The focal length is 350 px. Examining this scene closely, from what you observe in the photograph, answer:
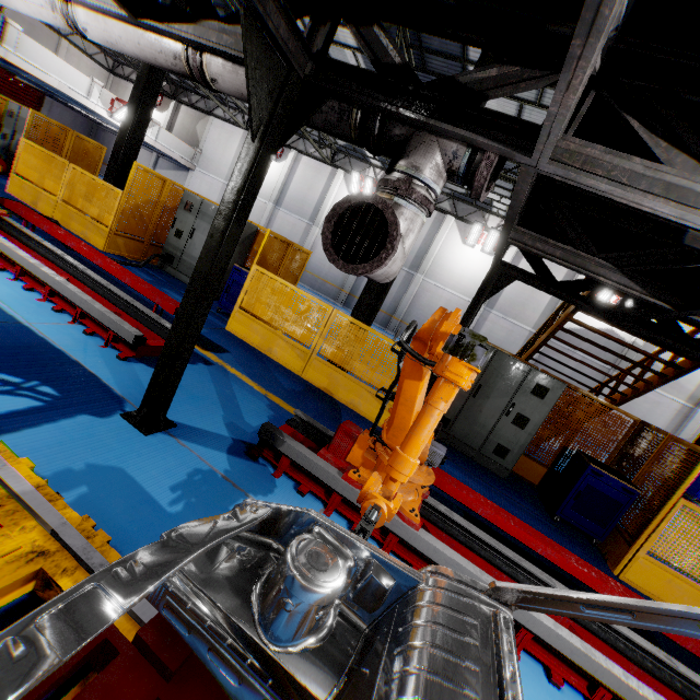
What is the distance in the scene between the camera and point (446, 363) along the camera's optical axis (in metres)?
2.26

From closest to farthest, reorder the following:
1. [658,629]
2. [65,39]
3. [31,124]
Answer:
[658,629] → [31,124] → [65,39]

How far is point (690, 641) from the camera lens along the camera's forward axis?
10.8ft

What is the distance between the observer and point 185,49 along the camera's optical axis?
3396 millimetres

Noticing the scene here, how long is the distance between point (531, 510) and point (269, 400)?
489 centimetres

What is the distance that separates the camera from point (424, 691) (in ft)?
3.19

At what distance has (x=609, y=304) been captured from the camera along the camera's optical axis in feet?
20.2

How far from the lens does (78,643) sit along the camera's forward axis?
0.97 metres

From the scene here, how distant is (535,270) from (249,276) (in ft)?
17.5

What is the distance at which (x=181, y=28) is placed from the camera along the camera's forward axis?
128 inches

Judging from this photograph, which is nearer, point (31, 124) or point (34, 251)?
point (34, 251)

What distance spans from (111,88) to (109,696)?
1663 inches

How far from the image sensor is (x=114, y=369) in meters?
4.06

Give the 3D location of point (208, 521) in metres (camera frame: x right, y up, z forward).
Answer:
(-0.62, -0.75, 1.54)

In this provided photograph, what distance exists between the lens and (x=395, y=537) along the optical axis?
3.31m

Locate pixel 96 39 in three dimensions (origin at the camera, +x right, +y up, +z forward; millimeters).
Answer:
(-2897, 3547, 4004)

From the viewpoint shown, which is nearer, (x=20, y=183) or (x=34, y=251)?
(x=34, y=251)

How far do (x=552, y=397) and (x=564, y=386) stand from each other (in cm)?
29

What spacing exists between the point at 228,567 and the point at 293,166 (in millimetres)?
27095

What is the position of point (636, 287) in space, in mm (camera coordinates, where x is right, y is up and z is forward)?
(3171, 697, 3881)

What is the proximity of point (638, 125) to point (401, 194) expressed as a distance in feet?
4.86

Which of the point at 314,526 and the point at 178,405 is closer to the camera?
the point at 314,526

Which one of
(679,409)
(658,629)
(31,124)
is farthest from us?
(679,409)
